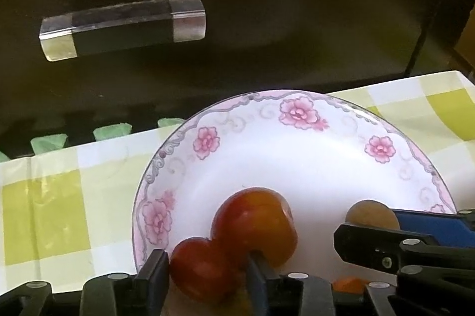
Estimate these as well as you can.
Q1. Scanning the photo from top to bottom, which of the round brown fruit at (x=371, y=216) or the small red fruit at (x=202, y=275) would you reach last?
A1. the small red fruit

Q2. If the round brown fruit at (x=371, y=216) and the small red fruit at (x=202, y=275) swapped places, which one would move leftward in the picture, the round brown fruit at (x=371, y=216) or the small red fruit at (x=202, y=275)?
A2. the round brown fruit

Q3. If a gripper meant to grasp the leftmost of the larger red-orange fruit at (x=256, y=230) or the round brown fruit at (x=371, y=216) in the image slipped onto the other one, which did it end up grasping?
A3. the round brown fruit

